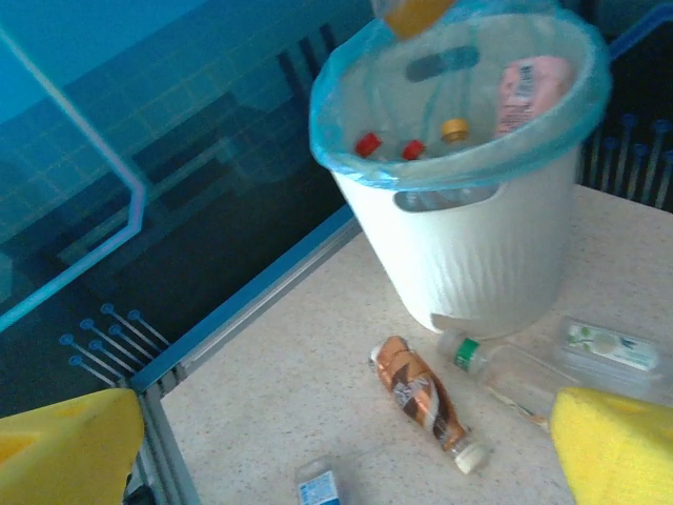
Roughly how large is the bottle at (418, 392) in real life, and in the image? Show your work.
True span ≈ 16.0 cm
Opposite edges: (380, 345), (478, 465)
Span in pixels = √((478 - 380)² + (465 - 345)²) = 155 px
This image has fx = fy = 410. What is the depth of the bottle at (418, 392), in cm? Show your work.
Distance from the camera = focal length × true span / span in pixels = 410 × 16.0 / 155 = 42.3 cm
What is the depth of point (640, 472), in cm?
6.7
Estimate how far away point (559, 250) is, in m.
0.454
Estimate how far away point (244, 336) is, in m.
0.671
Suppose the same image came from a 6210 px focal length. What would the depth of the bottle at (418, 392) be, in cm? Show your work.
Distance from the camera = focal length × true span / span in pixels = 6210 × 16.0 / 155 = 641.0 cm
